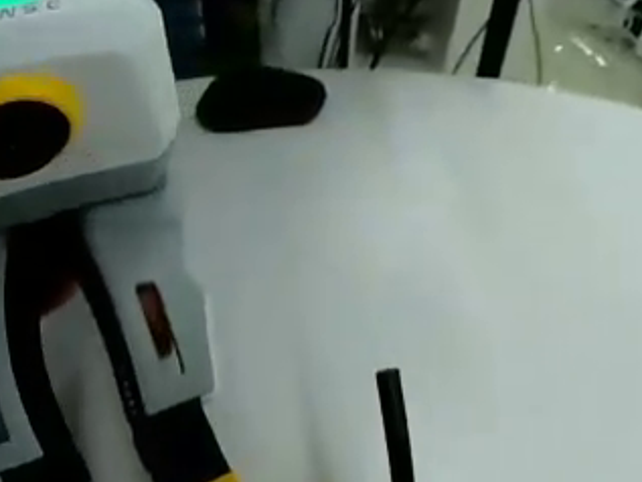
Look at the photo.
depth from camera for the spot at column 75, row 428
Maybe 6.4 in.
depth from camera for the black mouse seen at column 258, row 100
Maybe 12.3 in.
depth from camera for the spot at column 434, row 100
Maybe 14.1 in.
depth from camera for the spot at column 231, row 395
Maybe 7.0 in.
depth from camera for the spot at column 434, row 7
Maybe 68.8 in.
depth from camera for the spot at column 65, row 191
Maybe 3.4 in.
